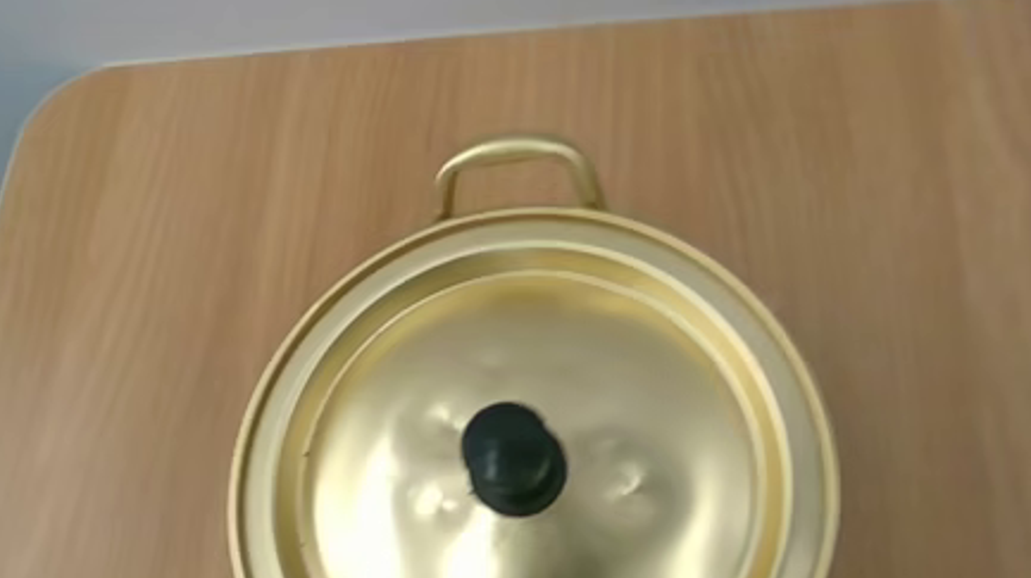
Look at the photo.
- Please check if the black knob at column 517, row 469's width goes beyond 5.6 centimeters.
- No.
- What is the distance between the camera and the shallow golden metal lid at column 386, row 512?
- Approx. 26.9 centimeters.
- Work out how far the black knob at column 517, row 469 is from the camera's viewpoint.
- Approx. 23.7 centimeters.
